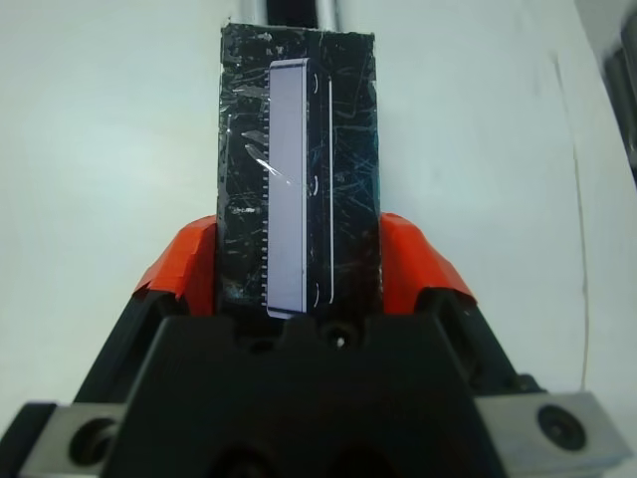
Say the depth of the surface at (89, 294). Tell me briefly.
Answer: Roughly 0.130 m.
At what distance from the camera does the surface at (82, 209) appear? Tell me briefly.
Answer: Close to 0.137 m.
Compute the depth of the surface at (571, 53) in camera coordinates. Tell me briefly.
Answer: Looks like 0.201 m.
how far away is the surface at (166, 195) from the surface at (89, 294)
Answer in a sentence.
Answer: It comes to 0.055 m.
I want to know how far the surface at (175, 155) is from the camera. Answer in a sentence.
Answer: That's 0.149 m.
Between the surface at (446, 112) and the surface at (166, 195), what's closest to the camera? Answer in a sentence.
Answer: The surface at (166, 195) is closer to the camera.
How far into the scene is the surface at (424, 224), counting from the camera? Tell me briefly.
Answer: 0.157 m.
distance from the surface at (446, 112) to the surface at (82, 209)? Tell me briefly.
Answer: Somewhere around 0.200 m.
